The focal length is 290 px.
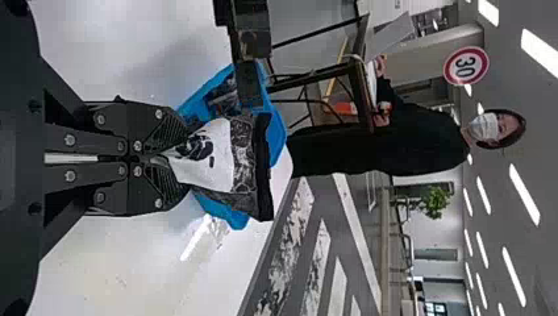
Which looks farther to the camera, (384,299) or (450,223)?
(450,223)

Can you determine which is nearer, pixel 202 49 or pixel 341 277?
pixel 202 49

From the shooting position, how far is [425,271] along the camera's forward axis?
7.858 metres

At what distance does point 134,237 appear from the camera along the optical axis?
0.402 metres

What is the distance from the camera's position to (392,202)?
8.221 metres

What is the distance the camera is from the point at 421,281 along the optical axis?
7.880 m

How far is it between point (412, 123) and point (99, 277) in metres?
1.462

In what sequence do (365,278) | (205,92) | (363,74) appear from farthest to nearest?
(365,278) > (363,74) > (205,92)

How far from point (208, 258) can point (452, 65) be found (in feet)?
11.836

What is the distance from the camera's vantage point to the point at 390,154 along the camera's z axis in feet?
4.934

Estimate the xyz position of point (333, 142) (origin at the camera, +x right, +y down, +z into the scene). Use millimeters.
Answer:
(280, -77, 1603)

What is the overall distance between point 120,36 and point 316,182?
3042 millimetres

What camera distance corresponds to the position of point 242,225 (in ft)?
1.670

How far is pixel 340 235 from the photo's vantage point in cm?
395.0

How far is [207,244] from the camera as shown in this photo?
0.531m

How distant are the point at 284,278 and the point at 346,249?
205.5 cm

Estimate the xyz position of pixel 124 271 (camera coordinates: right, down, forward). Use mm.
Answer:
(-215, 156, 383)

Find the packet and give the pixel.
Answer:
(244, 149)
